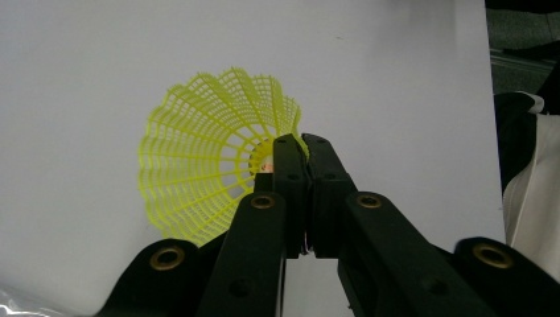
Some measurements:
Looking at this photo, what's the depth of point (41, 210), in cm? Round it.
17 centimeters.
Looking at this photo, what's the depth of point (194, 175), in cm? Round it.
16 centimeters.
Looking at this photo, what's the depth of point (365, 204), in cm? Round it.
7 centimeters.
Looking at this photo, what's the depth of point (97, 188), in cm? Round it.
18 centimeters.
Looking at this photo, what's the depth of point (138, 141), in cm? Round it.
19 centimeters.
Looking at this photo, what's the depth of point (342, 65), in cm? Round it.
23 centimeters.
